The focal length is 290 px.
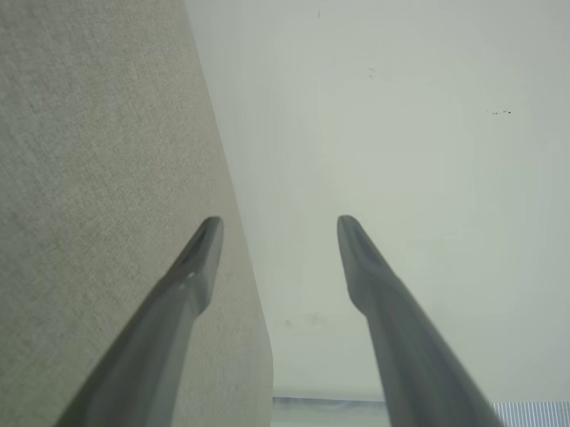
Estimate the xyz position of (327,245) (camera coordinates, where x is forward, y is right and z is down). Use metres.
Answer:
(0.783, 0.114, 0.087)

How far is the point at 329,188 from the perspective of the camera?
0.685 meters

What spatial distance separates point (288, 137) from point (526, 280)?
0.785 metres

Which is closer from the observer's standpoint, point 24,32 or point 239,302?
point 24,32

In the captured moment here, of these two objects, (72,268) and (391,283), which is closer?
(391,283)

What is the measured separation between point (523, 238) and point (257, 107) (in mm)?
737

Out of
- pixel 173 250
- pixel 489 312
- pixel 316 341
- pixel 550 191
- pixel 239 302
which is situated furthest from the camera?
pixel 316 341

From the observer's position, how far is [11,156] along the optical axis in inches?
5.02

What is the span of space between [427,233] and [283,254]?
0.382m

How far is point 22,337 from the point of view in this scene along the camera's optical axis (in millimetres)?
133

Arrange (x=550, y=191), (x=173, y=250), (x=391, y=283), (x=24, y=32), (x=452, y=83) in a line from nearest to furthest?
(x=391, y=283), (x=24, y=32), (x=173, y=250), (x=452, y=83), (x=550, y=191)

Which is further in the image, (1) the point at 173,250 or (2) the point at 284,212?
(2) the point at 284,212

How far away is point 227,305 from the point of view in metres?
0.373

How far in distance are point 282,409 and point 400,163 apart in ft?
3.953

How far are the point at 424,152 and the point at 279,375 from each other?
1.031 metres

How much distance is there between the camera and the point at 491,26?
476 millimetres

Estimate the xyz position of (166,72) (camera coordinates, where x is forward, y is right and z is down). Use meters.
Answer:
(0.256, -0.107, -0.127)

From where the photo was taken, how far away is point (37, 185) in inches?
5.48

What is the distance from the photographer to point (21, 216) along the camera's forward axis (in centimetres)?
13.2

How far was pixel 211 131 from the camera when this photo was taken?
1.150 ft

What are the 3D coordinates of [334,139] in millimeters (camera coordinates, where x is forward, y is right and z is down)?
(617, 107, -160)

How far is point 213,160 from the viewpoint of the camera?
353 mm

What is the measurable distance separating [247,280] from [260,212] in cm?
29.7
